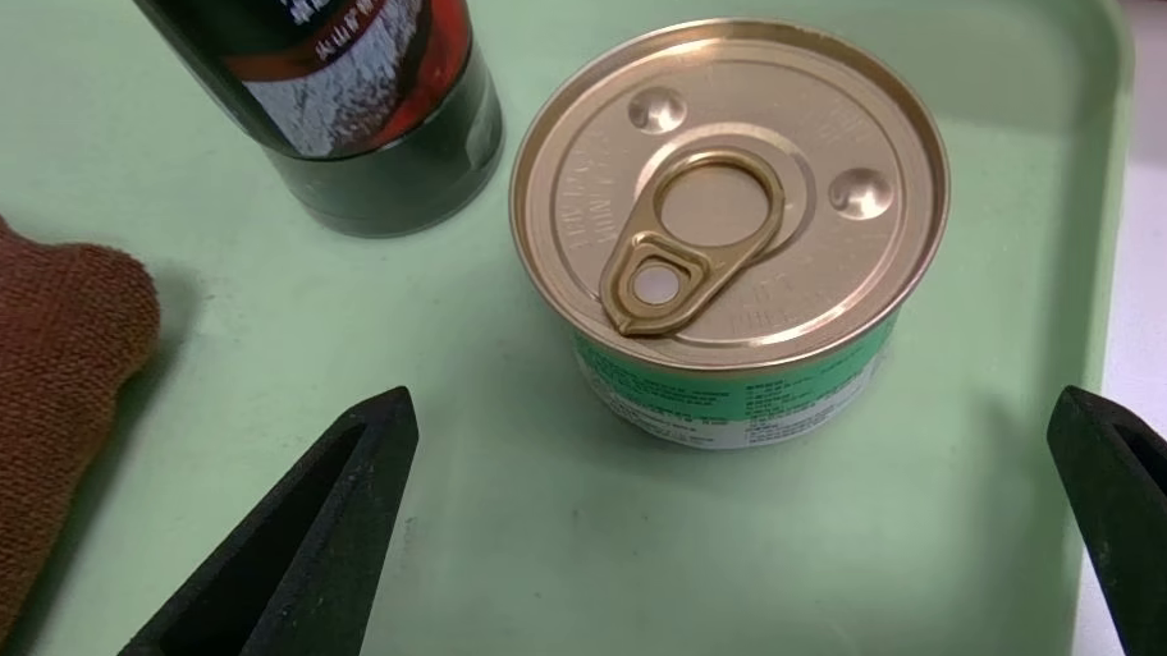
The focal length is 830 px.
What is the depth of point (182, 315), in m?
0.170
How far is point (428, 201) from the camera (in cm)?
16.6
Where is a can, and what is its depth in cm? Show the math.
Pixel: (728, 191)
Opposite edges: (529, 128), (897, 312)
Span in pixels = √((897 - 529)² + (312 - 128)²) = 411 px
Actual span ≈ 6.5 cm
Distance = focal length × actual span / span in pixels = 830 × 6.5 / 411 = 13.1 cm
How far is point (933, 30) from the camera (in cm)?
18.2
